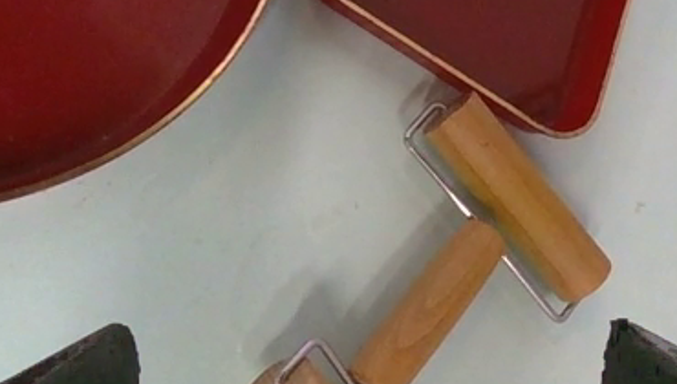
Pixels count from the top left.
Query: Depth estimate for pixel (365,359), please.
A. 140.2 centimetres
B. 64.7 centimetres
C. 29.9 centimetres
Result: C
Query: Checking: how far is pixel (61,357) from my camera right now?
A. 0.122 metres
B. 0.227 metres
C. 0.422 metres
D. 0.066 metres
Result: A
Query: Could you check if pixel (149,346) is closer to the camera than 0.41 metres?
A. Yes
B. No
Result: A
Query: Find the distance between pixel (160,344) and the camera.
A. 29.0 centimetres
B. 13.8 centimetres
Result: A
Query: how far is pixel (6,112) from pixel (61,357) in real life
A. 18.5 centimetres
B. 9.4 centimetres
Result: A
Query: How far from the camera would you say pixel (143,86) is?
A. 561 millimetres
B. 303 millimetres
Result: B
